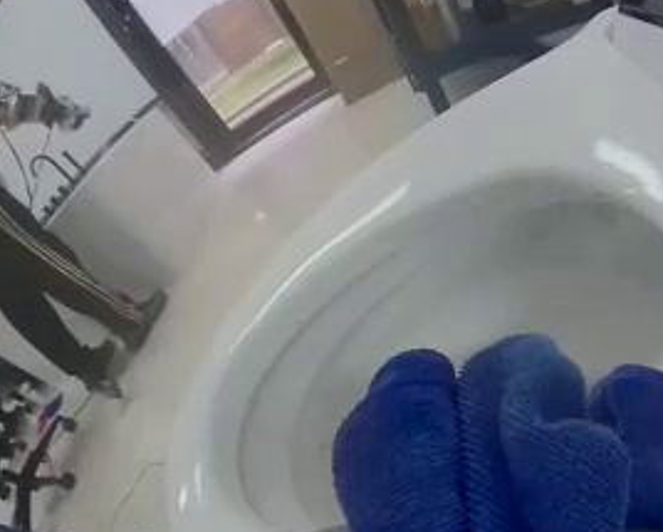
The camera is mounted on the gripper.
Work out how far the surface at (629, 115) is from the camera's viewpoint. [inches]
Approximately 7.2in.
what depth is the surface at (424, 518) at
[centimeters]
Estimated at 7.4cm.
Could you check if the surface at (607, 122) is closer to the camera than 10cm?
no
